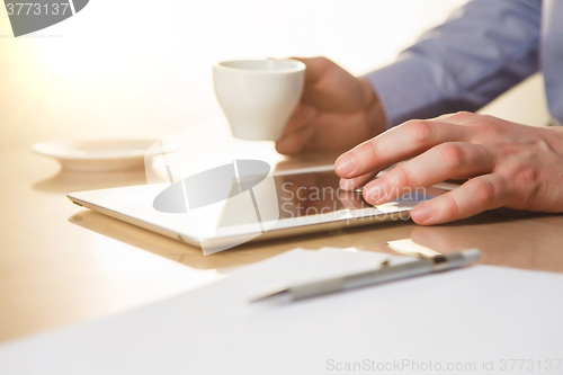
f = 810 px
Prompt: Let me know the depth of the white coffee cup. I need it in millimeters. Use a full sentence.
Response: Seen from the camera, the white coffee cup lies at a depth of 642 mm.

Prompt: Estimate the distance between the camera and the spot at pixel [61, 295]. I need it in millimeters. Use a full sentence.
Response: The distance from the camera to the spot at pixel [61, 295] is 431 mm.

Prompt: Please report the distance between the lens and the white tablet. I need it in millimeters. Use a full sentence.
Response: The white tablet has a depth from the camera of 491 mm.

Prompt: For this image, determine the depth of the silver pen. I need it in millimeters. Use a full sentence.
Response: The camera sees the silver pen at a depth of 434 mm.

Prompt: Find the distance between the white saucer and the camera. I need it in millimeters. Tell me briefly.
Response: The camera depth at the white saucer is 655 mm.

Prompt: farther from camera: the spot at pixel [28, 89] than the spot at pixel [396, 136]?
Response: Yes

Prompt: how far away is the spot at pixel [305, 297] from the camera in this shot
I need it in millimeters. Use a full sentence.
Response: The z-distance from the camera to the spot at pixel [305, 297] is 420 mm.

Prompt: I need the actual distance from the spot at pixel [305, 297] to the white saucer at pixel [96, 154], not the on-screen one. I need it in millimeters. Use a full sentence.
Response: The straight-line distance between the spot at pixel [305, 297] and the white saucer at pixel [96, 154] is 298 mm.

